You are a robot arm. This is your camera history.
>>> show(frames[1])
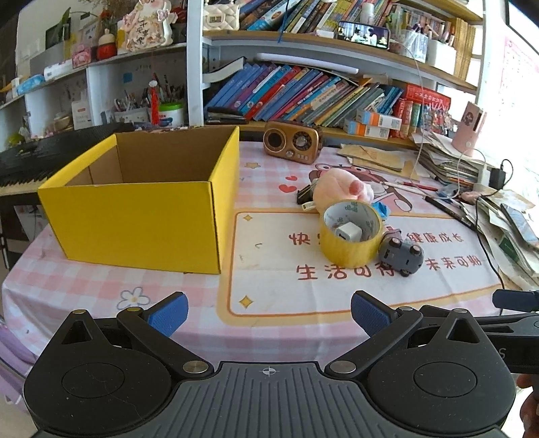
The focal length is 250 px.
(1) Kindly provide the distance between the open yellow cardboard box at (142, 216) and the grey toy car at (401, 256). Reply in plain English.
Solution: About 30.3 centimetres.
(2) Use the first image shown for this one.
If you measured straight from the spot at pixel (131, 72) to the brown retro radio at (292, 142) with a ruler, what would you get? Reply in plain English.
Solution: About 79.5 centimetres apart.
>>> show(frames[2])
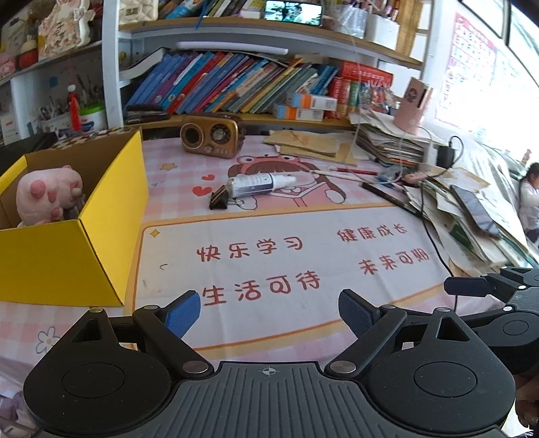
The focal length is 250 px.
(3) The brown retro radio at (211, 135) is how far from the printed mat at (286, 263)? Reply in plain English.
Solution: That's roughly 32.8 centimetres.
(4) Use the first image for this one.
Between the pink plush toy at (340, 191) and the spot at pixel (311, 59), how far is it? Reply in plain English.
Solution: My estimate is 50.7 centimetres.
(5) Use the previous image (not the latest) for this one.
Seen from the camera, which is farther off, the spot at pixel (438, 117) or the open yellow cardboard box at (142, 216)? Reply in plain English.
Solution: The spot at pixel (438, 117) lies farther out.
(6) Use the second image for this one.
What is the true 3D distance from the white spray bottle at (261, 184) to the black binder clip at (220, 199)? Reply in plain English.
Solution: Roughly 7.1 centimetres in a straight line.
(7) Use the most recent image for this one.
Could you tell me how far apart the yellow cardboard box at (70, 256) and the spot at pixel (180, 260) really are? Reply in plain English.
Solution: Looks like 13.7 centimetres.
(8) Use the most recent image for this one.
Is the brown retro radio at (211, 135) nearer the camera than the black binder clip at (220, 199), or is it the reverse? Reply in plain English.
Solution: the black binder clip
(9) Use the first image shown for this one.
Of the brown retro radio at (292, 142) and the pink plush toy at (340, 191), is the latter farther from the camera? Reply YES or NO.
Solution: NO
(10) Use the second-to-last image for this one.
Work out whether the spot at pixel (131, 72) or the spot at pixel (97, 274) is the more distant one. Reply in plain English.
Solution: It's the spot at pixel (131, 72).
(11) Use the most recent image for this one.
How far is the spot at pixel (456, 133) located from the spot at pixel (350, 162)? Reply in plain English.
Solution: About 111.1 centimetres, straight-line.
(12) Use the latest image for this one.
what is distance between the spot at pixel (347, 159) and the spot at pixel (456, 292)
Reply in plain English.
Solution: It's about 44.4 centimetres.
